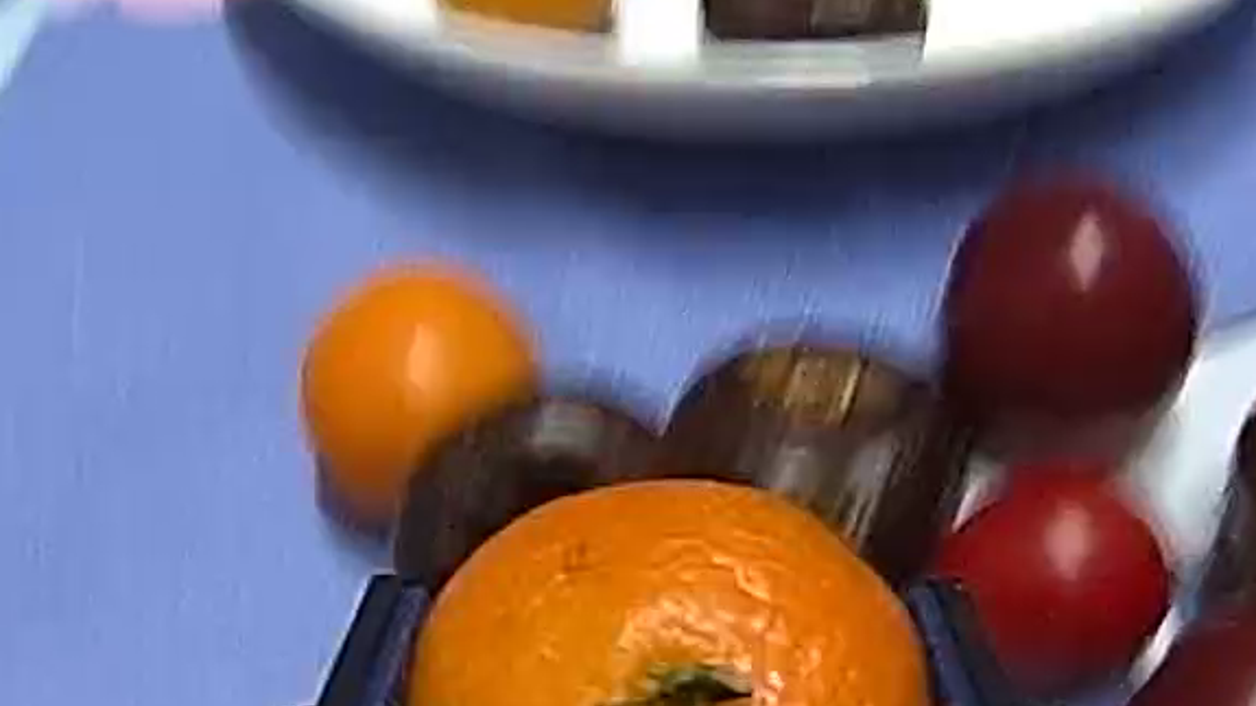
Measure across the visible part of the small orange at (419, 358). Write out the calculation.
Physical size ≈ 3.3 cm
Edge pixels: (316, 451), (493, 293)
Apparent size = √((493 − 316)² + (451 − 293)²) = 237 px
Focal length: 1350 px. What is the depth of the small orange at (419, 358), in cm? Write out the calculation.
Distance = focal length × physical size ÷ apparent size = 1350 × 3.3 ÷ 237 = 18.8 cm
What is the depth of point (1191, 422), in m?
0.197
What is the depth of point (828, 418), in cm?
17.7
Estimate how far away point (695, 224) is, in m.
0.233
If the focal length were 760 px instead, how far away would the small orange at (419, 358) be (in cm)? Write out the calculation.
Distance = focal length × physical size ÷ apparent size = 760 × 3.3 ÷ 237 = 10.6 cm
